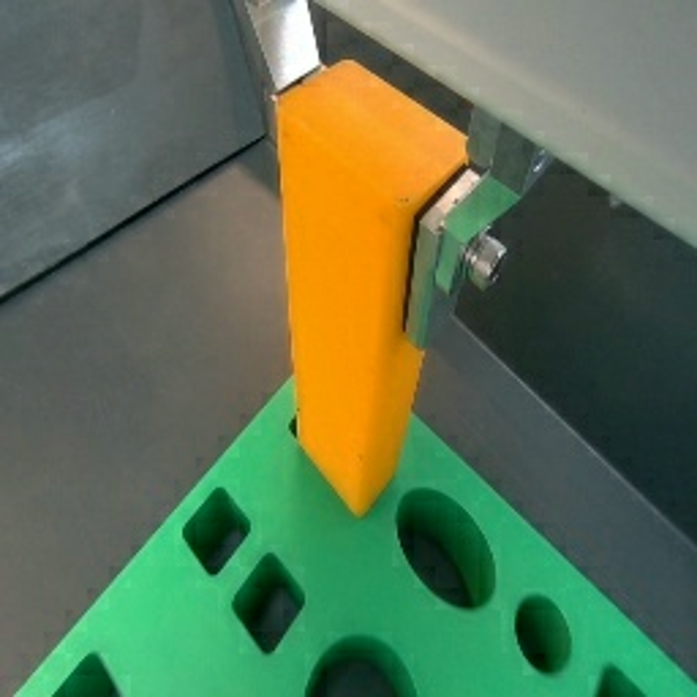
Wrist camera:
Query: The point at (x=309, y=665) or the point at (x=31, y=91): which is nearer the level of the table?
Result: The point at (x=309, y=665).
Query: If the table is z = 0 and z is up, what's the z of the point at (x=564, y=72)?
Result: 235 millimetres.
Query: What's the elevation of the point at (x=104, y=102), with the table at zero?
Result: 56 millimetres.
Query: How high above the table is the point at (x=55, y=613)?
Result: 0 millimetres.
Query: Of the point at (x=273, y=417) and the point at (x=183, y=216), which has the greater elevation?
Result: The point at (x=273, y=417).
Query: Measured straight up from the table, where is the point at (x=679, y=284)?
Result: 97 millimetres.
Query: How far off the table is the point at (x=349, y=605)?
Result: 49 millimetres.
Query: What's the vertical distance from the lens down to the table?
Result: 268 millimetres.
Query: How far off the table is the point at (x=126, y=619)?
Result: 49 millimetres.
